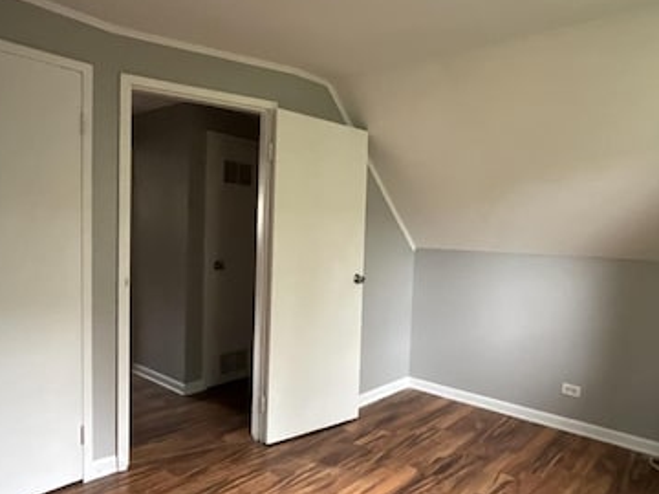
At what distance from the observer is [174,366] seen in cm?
386

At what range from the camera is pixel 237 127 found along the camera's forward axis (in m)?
3.99

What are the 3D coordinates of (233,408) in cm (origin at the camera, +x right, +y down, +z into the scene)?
(-68, 116, 352)

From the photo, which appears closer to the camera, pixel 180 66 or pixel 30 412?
pixel 30 412

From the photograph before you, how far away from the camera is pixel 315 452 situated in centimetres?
289

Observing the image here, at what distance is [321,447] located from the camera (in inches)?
117

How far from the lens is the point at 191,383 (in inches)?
150

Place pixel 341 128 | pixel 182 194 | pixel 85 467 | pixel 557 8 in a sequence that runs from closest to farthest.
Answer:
1. pixel 557 8
2. pixel 85 467
3. pixel 341 128
4. pixel 182 194

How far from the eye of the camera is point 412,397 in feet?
12.7

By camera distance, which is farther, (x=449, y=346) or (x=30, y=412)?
(x=449, y=346)

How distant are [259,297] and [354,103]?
1424 mm

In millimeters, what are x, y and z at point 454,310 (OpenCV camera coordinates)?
(970, 494, 3824)

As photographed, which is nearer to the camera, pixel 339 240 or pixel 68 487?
pixel 68 487

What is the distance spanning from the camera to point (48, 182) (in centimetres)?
227

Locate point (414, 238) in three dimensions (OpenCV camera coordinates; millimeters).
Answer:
(684, -58, 3998)

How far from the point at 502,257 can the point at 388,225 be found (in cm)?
86

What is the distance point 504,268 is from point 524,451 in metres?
1.25

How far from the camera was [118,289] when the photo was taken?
8.30 feet

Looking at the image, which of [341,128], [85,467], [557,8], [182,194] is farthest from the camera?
[182,194]

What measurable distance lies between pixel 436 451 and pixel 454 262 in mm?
1452

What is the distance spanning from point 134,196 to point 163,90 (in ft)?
6.03

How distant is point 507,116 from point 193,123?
87.8 inches

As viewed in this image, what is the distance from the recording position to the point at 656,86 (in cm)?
219
